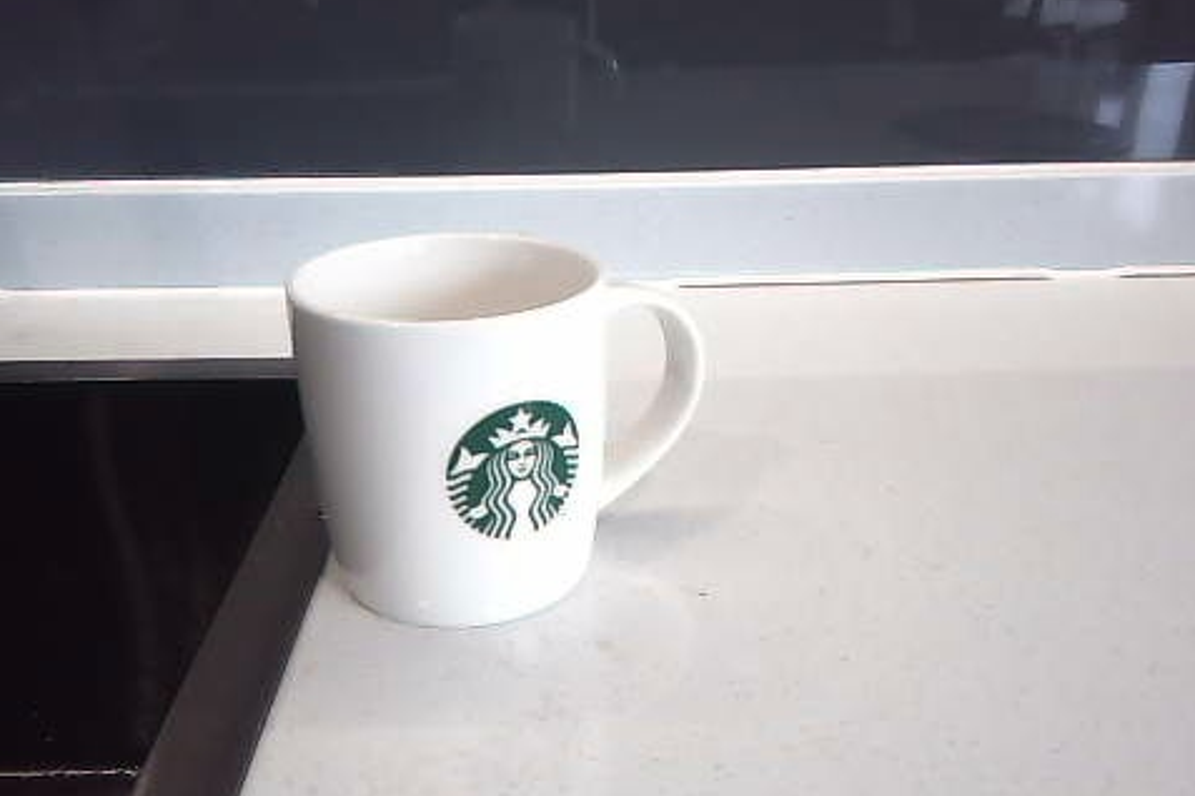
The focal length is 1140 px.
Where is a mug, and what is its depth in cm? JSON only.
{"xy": [449, 349], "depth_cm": 27.4}
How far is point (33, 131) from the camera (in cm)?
58.3
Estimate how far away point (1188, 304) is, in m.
0.56
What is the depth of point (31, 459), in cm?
42.1
